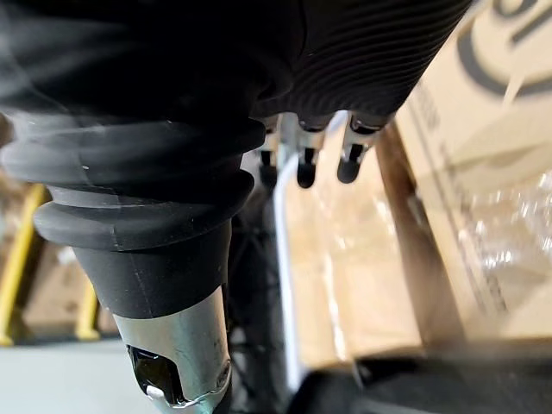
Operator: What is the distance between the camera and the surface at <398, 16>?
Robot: I'd say 6.3 centimeters.
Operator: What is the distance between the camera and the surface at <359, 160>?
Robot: I'd say 16.1 centimeters.
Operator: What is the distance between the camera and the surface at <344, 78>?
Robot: I'd say 8.3 centimeters.
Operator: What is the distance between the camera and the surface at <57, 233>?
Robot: I'd say 6.0 centimeters.
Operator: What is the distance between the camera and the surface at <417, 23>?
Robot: I'd say 6.6 centimeters.
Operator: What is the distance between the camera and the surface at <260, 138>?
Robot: I'd say 7.4 centimeters.
